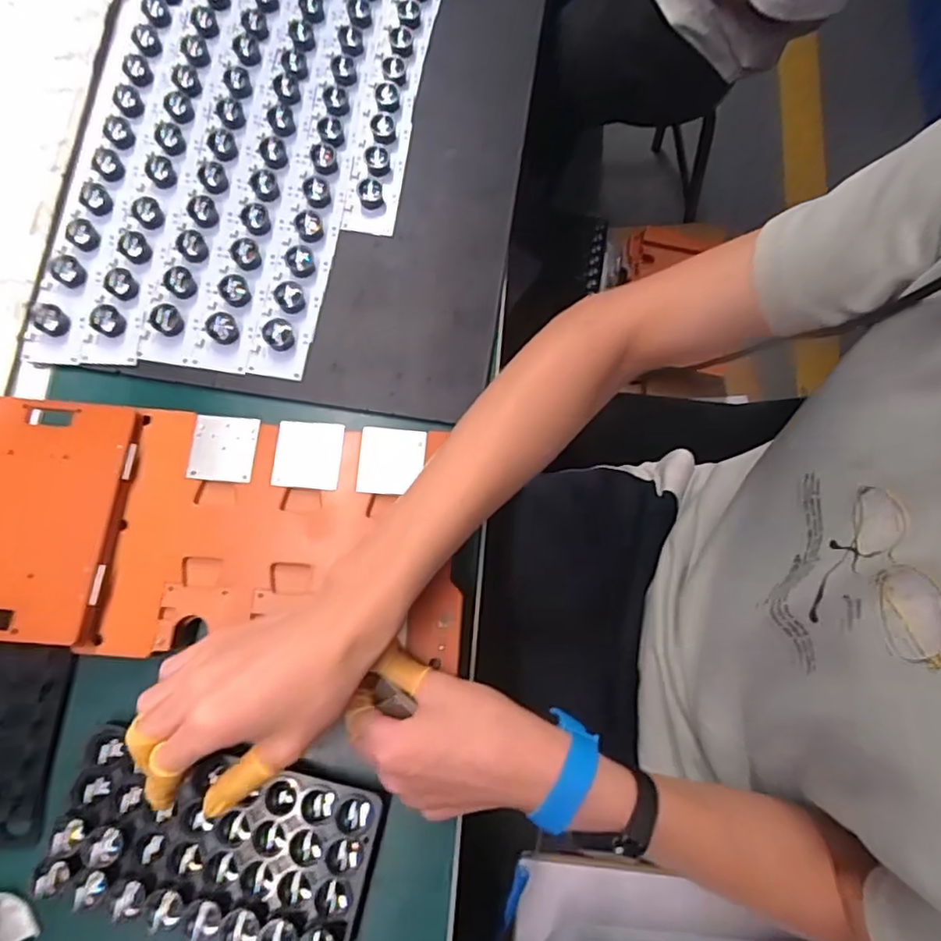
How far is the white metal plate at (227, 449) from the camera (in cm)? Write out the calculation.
Edge pixels: (228, 417), (217, 482)
Real size ≈ 4.7 cm
Size in pixels = √((228 − 217)² + (482 − 417)²) = 66 px
Focal length ≈ 620 px
Distance from the camera = focal length × real size ÷ size in pixels = 620 × 4.7 ÷ 66 = 44.2 cm
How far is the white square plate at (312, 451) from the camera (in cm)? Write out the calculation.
Edge pixels: (274, 455), (341, 455)
Real size ≈ 4.8 cm
Size in pixels = 341 − 274 = 67 px
Distance from the camera = focal length × real size ÷ size in pixels = 620 × 4.8 ÷ 67 = 44.4 cm
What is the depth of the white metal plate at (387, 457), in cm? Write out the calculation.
Edge pixels: (358, 460), (425, 460)
Real size ≈ 4.8 cm
Size in pixels = 425 − 358 = 67 px
Distance from the camera = focal length × real size ÷ size in pixels = 620 × 4.8 ÷ 67 = 44.4 cm
